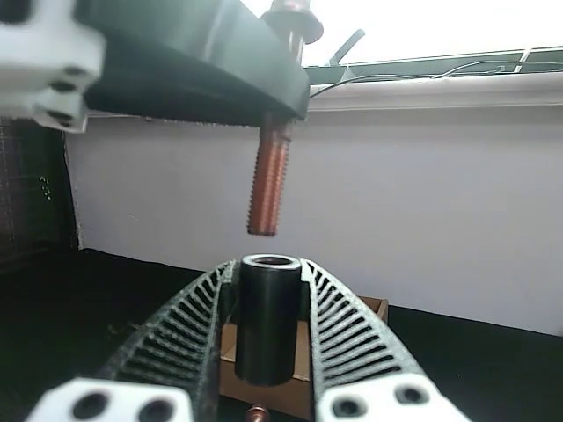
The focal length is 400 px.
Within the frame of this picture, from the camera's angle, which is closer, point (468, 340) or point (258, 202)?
point (258, 202)

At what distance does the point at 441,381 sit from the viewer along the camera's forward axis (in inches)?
15.06

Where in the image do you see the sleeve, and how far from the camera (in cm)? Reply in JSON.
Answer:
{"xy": [267, 321], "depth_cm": 12.1}

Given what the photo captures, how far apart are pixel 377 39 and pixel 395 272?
1.304 ft

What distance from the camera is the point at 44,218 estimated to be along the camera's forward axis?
72.2 cm

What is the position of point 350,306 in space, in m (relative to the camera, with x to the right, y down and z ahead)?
(0.019, 0.027, 0.106)

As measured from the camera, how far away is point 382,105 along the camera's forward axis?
447mm

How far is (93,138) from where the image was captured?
0.706 meters

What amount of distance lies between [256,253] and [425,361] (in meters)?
0.278

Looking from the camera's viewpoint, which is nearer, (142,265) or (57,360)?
(57,360)

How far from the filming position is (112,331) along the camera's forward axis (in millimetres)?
479

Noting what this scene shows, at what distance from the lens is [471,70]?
1.949 feet

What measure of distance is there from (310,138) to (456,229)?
209 mm

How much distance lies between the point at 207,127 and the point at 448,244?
36.8 centimetres

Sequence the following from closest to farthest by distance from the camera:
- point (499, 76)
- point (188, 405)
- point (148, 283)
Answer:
point (188, 405) → point (499, 76) → point (148, 283)

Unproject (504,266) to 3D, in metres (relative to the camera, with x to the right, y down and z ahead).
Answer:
(0.254, 0.069, 0.449)

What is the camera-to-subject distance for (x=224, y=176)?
0.600 m

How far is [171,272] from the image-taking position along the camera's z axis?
67.3 centimetres
